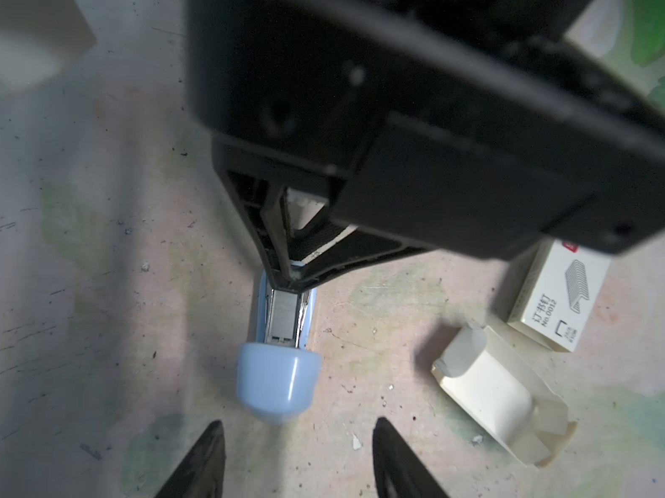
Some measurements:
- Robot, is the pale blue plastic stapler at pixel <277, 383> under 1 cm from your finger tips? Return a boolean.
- false
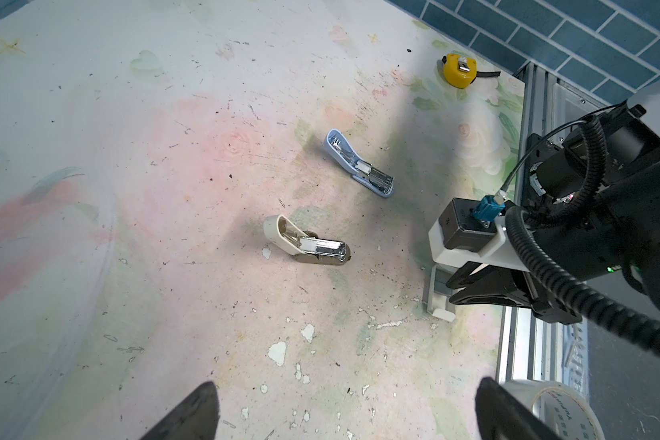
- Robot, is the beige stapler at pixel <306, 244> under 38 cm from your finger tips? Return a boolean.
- true
